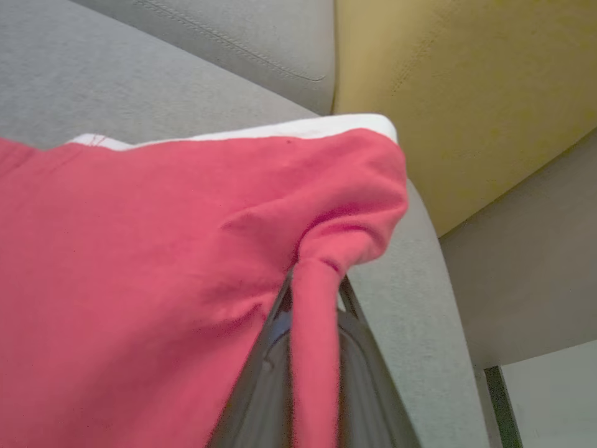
depth from camera for point (444,188)
a) 33.6 cm
b) 23.3 cm
c) 48.5 cm
d) 16.2 cm
Answer: c
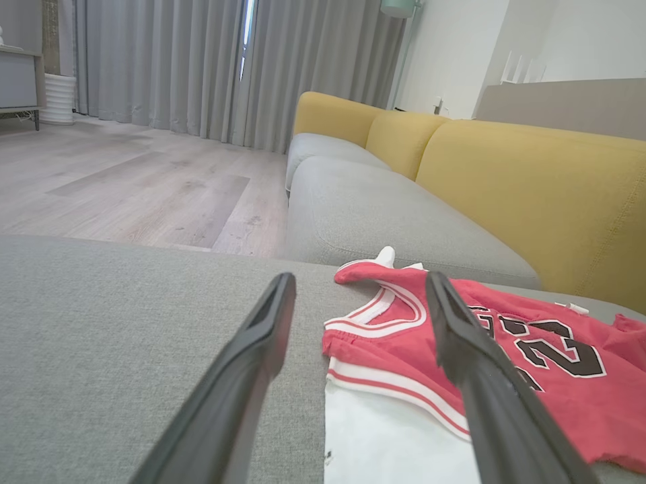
depth from camera for point (205,37)
a) 313.6 cm
b) 150.6 cm
c) 652.7 cm
Answer: a
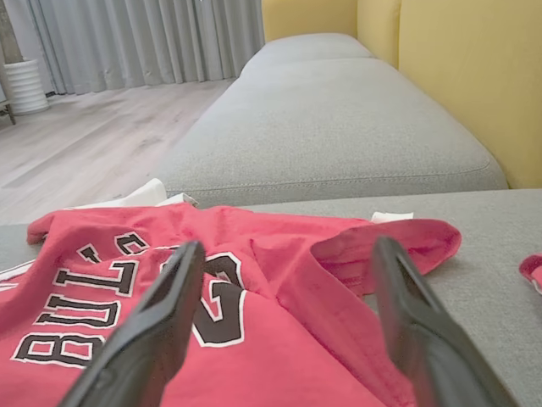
depth from camera for point (277,8)
a) 397.7 cm
b) 262.7 cm
Answer: b
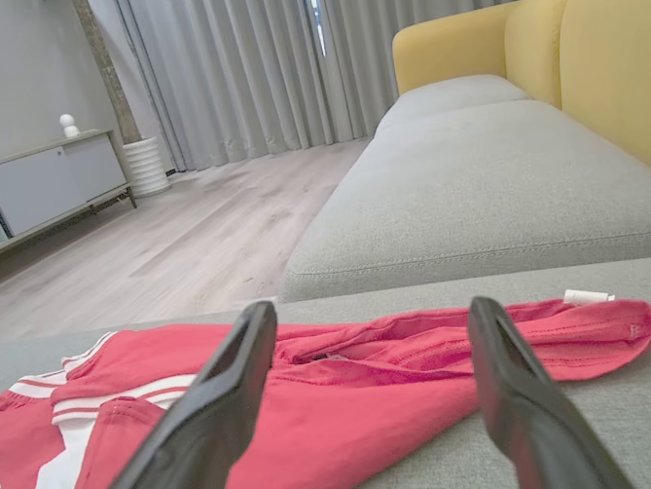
depth from camera for point (547,64)
a) 296.6 cm
b) 599.6 cm
c) 146.7 cm
Answer: c
